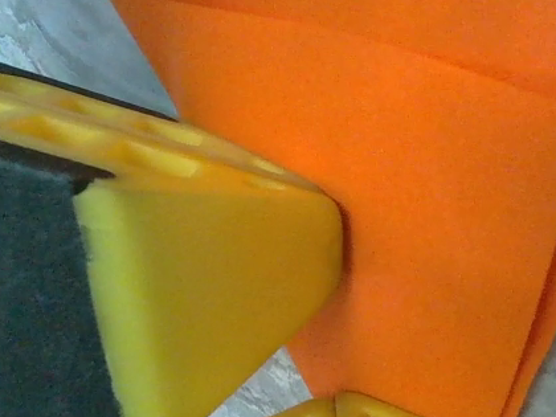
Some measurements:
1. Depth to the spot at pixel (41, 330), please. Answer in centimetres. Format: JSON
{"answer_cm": 5.6}
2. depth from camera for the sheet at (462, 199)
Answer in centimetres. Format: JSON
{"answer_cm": 6.2}
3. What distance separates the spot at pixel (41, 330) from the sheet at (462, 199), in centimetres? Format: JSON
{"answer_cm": 5.0}
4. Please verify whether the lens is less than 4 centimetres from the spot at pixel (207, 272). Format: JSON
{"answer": false}
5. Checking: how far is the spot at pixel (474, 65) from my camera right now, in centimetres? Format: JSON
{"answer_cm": 5.8}
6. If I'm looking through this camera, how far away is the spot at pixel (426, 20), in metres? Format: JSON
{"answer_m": 0.061}
